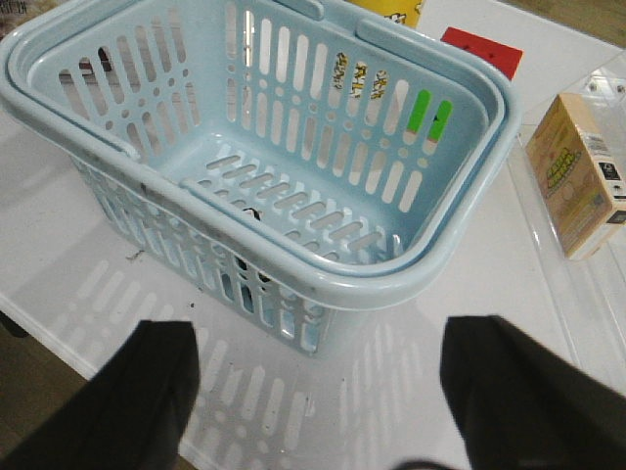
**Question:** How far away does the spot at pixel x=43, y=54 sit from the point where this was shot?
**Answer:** ~33.1 cm

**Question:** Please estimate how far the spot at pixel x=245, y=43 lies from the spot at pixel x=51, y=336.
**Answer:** ~30.3 cm

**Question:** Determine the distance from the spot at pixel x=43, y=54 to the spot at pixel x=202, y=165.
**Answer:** ~19.7 cm

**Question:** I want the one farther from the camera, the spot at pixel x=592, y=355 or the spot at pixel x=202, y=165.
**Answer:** the spot at pixel x=202, y=165

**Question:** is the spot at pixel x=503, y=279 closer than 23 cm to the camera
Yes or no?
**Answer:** no

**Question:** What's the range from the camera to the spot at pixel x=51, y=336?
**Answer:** ~39.7 cm

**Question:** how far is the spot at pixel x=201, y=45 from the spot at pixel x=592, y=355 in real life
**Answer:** ~45.1 cm

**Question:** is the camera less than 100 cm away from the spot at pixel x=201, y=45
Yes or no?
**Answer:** yes

